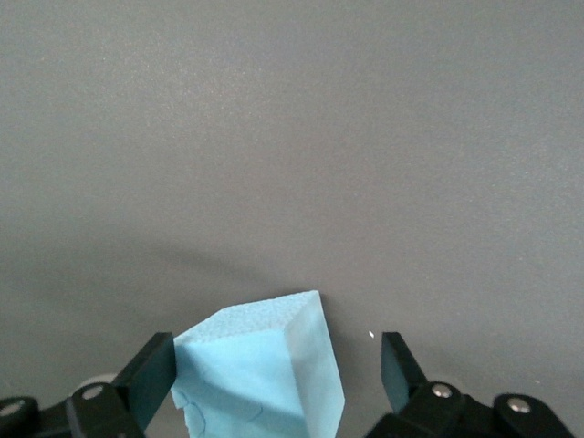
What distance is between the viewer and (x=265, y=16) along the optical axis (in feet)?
0.66

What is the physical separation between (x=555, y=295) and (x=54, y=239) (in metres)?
0.29

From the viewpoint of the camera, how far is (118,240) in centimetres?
21.0

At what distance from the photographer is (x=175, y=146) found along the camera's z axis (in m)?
0.21

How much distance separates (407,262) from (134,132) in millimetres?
176

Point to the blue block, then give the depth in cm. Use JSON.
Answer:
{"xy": [259, 370], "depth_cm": 14.3}

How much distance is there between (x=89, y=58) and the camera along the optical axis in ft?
0.69

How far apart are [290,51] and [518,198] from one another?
0.497ft

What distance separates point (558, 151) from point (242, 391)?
0.20m

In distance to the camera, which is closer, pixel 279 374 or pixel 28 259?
pixel 279 374

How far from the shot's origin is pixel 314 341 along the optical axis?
0.557ft

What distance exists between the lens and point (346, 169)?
0.654 ft

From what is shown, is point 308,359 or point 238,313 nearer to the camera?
point 308,359

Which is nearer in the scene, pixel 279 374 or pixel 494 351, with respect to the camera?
pixel 279 374

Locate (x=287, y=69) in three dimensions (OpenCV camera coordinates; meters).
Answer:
(-0.004, -0.086, 0.202)

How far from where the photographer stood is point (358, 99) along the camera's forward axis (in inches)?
7.81

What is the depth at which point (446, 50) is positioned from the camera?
0.637 feet

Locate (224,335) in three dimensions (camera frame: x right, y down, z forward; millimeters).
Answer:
(-29, 49, 150)
